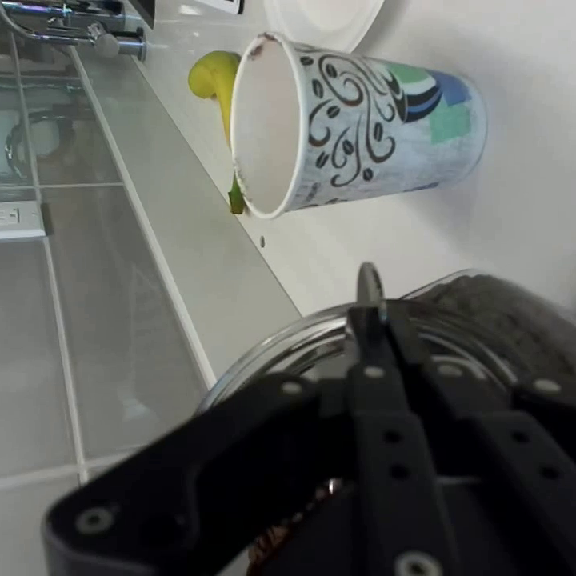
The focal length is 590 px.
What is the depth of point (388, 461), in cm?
9.1
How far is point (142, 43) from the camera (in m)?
1.00
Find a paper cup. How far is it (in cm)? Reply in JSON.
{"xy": [358, 126], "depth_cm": 26.4}
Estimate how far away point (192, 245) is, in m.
0.60
